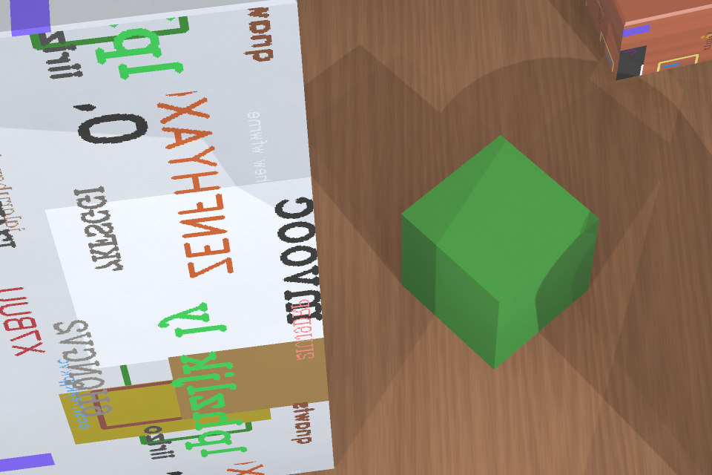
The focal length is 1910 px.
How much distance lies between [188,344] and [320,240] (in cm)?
11.8

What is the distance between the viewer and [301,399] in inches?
19.59

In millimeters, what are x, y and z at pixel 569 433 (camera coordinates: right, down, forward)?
(60, 55, 540)

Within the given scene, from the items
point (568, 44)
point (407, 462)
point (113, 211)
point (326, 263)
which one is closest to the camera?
point (113, 211)

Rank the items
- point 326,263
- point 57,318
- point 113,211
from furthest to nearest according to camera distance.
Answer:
1. point 326,263
2. point 57,318
3. point 113,211

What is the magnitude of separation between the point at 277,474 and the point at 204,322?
0.296 ft

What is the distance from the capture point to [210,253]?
43.2cm

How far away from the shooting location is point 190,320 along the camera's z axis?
0.456m

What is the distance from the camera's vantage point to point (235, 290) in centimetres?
44.7

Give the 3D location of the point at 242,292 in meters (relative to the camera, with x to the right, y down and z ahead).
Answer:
(-0.027, 0.013, 0.448)

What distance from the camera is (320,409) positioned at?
1.652ft

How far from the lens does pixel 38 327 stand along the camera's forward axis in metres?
0.449

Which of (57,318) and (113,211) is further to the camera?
(57,318)

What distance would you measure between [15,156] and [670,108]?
269 millimetres

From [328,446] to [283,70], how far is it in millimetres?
171

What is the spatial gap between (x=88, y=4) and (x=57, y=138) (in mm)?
37

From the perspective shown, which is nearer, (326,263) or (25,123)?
(25,123)

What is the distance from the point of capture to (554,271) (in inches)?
21.01

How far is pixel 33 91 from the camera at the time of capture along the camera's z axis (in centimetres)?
37.3

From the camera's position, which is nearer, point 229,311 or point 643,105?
point 229,311

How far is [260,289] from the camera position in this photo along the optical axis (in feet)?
1.470

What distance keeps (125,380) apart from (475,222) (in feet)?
0.373

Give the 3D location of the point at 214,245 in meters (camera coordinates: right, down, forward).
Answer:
(-0.032, 0.002, 0.429)
